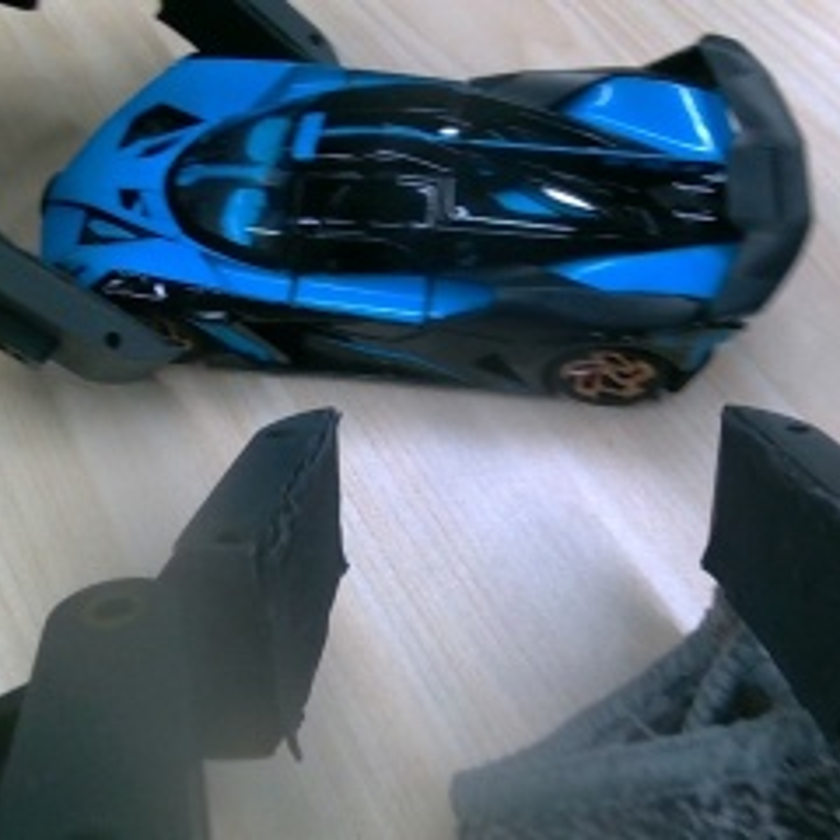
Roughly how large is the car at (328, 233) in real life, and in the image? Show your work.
Physical size ≈ 14.4 cm
Opposite edges: (43, 245), (809, 214)
Apparent size = √((809 - 43)² + (245 - 214)²) = 767 px
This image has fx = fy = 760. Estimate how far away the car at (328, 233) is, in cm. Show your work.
Depth = focal length × physical size / apparent size = 760 × 14.4 / 767 = 14.3 cm
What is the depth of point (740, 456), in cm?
9.2
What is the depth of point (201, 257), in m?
0.143
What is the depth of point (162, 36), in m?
0.208
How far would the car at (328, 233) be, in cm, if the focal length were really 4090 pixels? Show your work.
Depth = focal length × physical size / apparent size = 4090 × 14.4 / 767 = 76.8 cm
